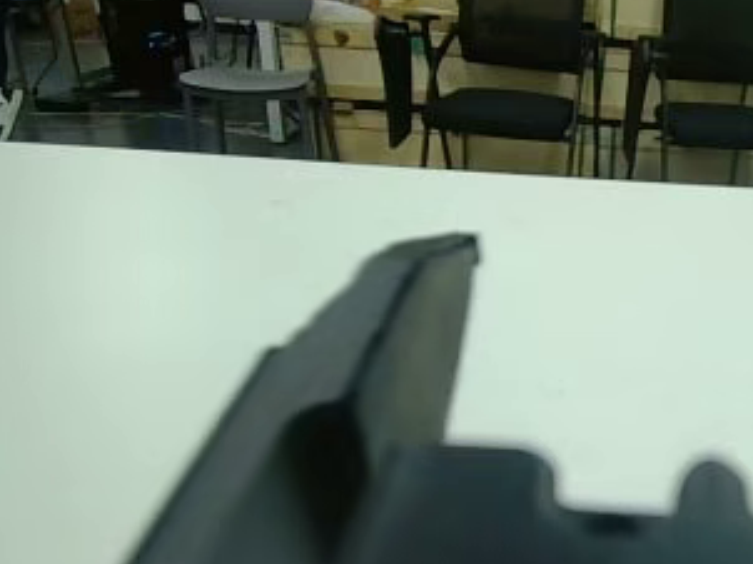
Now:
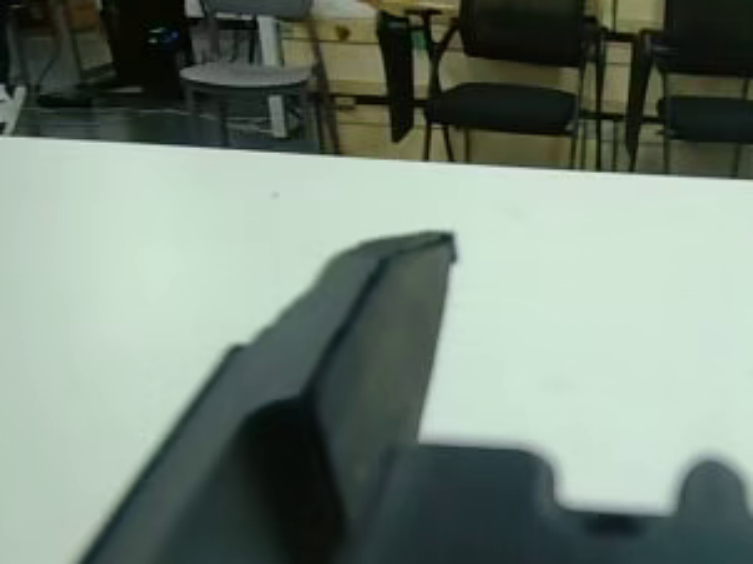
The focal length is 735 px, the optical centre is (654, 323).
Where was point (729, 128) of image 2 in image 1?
[727, 134]
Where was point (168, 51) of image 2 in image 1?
[166, 55]
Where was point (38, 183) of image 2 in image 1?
[39, 187]
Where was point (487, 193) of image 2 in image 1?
[487, 199]
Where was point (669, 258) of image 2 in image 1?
[667, 265]
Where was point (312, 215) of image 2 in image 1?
[313, 221]
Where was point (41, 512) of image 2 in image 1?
[45, 516]
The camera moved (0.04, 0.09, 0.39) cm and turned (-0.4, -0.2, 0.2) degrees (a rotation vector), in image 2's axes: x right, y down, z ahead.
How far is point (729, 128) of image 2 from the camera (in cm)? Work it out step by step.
Match in image 1: (727, 134)
Lens distortion: small
Corrected for the turn = (727, 134) rotated by (0.4, 0.2, -0.2) degrees = (729, 128)
Disparity in x = 729 - 729 = 0 px, too small to triangulate
Depth by eye: about 216.3 cm
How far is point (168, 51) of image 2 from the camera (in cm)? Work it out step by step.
Match in image 1: (166, 55)
Lens distortion: small
Corrected for the turn = (166, 55) rotated by (0.4, 0.2, -0.2) degrees = (168, 52)
Disparity in y = 52 - 51 = 1 px, too small to triangulate
Depth by eye: about 281.9 cm
